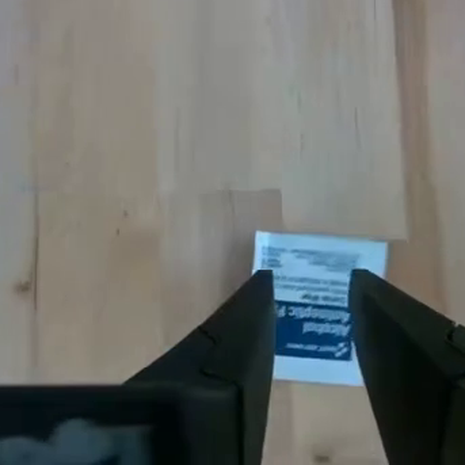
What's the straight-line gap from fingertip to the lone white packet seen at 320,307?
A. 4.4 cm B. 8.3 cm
A
